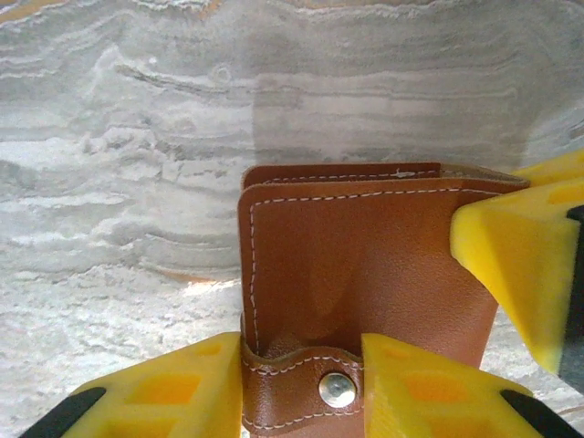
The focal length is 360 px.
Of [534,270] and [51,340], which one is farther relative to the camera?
[51,340]

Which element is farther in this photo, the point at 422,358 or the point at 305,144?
the point at 305,144

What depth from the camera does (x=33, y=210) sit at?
0.317 ft

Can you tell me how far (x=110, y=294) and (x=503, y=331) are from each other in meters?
0.139

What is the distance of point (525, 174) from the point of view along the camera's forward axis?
0.314 ft

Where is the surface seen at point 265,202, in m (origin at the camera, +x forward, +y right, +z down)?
(0.084, -0.007, -0.004)

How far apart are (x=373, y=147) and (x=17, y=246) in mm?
104

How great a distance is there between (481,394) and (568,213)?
3.6 cm

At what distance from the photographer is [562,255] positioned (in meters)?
0.063

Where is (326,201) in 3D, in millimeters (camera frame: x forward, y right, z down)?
(86, 7, -4)

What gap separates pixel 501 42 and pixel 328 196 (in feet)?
0.215

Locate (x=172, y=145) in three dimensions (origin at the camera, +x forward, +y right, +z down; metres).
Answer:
(0.095, -0.033, -0.020)

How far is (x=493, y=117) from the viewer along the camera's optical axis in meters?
0.104

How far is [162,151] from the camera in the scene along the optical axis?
0.096 metres

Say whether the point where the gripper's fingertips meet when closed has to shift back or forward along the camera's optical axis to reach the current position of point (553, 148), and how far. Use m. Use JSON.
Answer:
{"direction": "forward", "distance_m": 0.017}

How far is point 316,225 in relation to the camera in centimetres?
8.6

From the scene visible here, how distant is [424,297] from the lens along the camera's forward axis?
3.80 inches

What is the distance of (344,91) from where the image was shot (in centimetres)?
9.6

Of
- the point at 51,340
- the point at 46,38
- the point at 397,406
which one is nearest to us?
the point at 397,406

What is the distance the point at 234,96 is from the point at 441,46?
0.186ft

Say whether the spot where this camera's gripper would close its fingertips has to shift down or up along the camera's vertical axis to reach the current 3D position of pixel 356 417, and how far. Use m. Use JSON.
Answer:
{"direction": "down", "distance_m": 0.018}

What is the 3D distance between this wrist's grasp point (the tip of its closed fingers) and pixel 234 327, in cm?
3.4

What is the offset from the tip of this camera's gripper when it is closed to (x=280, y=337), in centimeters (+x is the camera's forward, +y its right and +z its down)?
(-0.3, -0.5, -0.5)

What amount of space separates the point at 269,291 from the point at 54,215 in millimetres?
64

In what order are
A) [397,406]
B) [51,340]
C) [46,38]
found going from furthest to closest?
[51,340] → [46,38] → [397,406]

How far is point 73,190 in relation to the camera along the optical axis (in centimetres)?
9.6
